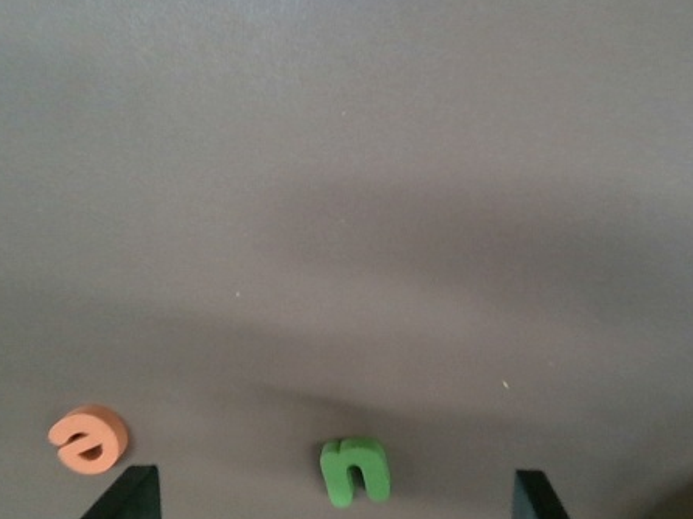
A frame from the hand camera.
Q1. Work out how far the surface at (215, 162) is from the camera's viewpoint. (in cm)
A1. The camera is 21cm from the surface at (215, 162).

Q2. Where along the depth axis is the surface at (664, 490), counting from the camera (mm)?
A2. Looks like 218mm.

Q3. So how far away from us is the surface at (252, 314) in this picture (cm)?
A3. The surface at (252, 314) sits about 22cm away.

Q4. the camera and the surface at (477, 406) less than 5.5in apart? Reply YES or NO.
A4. NO

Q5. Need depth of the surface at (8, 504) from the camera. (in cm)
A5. The camera is 25cm from the surface at (8, 504).

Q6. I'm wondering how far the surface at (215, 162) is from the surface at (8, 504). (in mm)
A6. The distance is about 165mm.

